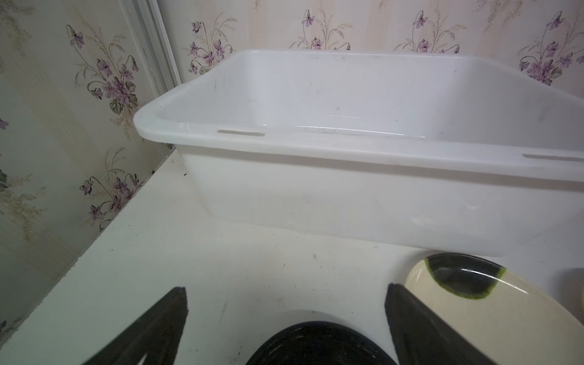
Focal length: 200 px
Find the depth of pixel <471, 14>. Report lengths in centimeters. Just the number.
38

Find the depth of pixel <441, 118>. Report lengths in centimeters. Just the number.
39

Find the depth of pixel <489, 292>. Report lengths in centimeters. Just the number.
21

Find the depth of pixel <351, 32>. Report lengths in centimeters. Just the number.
41

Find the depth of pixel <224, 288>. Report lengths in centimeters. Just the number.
21

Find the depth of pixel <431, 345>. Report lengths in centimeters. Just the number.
7

